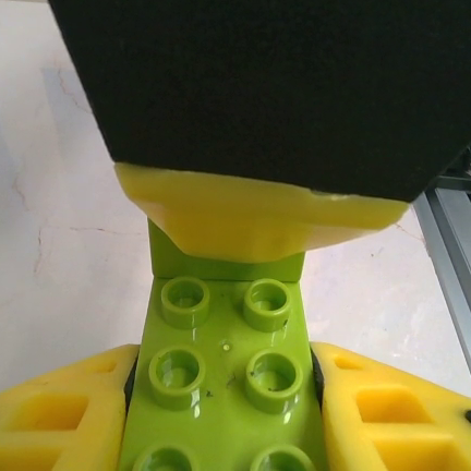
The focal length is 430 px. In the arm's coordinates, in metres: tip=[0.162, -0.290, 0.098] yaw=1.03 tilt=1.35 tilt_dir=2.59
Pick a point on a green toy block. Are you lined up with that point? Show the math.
Green toy block: at (222, 362)
Where the gripper would land if it went straight down: (224, 368)
Gap right in the picture ≈ -0.002 m
Gap up in the picture ≈ -0.009 m
Picture right, in the arm's axes = (cos(yaw), sin(yaw)) = (cos(1.03), sin(1.03)) = (0.515, 0.857)
Picture up, in the arm's axes = (-sin(yaw), cos(yaw)) = (-0.857, 0.515)
Move = gap right × picture right + gap up × picture up = -0.002 × (0.515, 0.857) + (-0.009) × (-0.857, 0.515) = (0.007, -0.006) m
Target = tip + move = (0.162, -0.290) + (0.007, -0.006) = (0.169, -0.296) m
Length of the move = √(0.007² + (-0.006)²) = 0.009 m
Lined up (within 0.02 m)? 0.009 < 0.02, so yes
